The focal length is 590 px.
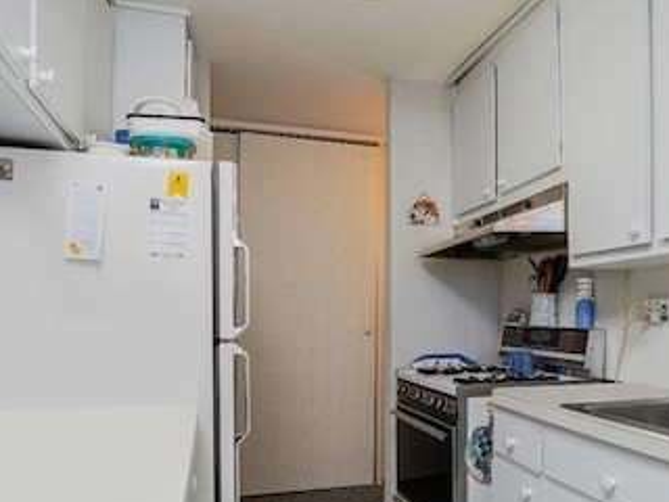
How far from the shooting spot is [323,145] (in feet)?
13.3

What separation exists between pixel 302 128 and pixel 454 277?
5.12 ft

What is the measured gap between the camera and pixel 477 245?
2565mm

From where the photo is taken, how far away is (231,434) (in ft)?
5.92

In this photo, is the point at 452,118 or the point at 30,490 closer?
the point at 30,490

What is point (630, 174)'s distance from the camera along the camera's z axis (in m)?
1.72

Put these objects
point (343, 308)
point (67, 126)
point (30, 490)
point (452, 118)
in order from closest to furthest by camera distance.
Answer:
point (30, 490) < point (67, 126) < point (452, 118) < point (343, 308)

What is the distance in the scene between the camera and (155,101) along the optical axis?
2.01m

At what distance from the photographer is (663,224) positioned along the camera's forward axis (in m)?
1.58

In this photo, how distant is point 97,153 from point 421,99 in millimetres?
1823

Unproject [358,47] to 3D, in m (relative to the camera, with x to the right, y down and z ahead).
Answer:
(0.13, -0.93, 2.85)

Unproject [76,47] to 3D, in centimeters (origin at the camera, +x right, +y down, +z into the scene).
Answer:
(-75, -59, 199)

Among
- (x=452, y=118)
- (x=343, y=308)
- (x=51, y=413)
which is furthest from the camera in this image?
(x=343, y=308)

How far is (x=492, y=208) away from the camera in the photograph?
8.73 feet

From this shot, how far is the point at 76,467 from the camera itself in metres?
1.05

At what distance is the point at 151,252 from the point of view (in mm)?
1784

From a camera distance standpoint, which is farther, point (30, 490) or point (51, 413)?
point (51, 413)

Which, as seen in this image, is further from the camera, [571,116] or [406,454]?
[406,454]

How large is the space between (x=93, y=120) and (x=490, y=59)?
5.47ft

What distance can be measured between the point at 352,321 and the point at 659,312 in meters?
2.30

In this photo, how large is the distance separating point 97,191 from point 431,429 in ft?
4.70

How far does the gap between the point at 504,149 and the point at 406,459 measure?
1.47 m

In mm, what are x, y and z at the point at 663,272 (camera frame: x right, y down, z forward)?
(1170, 75, 1949)
